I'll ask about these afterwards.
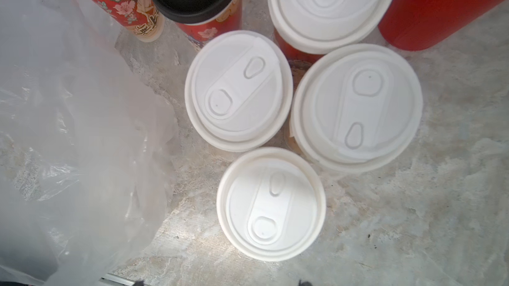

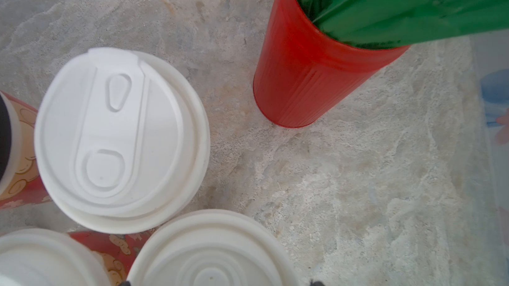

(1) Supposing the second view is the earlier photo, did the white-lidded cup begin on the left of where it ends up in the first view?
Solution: yes
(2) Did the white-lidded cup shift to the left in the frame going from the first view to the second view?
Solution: yes
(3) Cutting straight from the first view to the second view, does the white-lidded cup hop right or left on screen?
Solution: left
